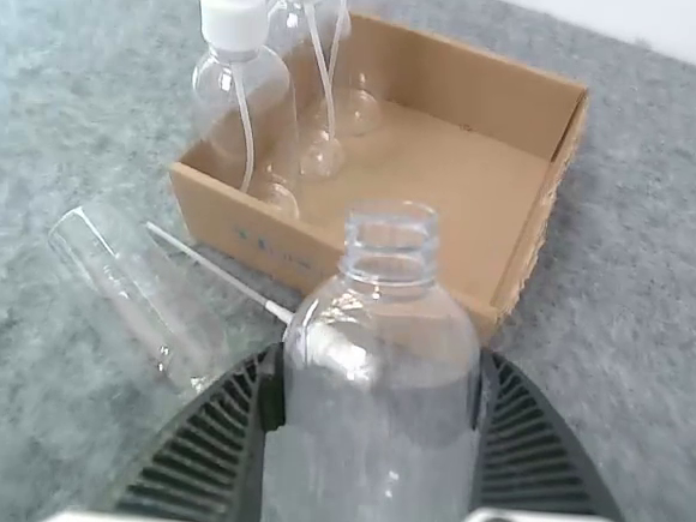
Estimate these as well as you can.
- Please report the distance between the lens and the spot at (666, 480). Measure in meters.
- 0.215 meters
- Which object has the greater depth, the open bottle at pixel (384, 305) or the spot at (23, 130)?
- the spot at (23, 130)
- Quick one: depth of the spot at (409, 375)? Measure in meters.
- 0.111 meters
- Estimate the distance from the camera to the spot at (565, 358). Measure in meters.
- 0.242 meters
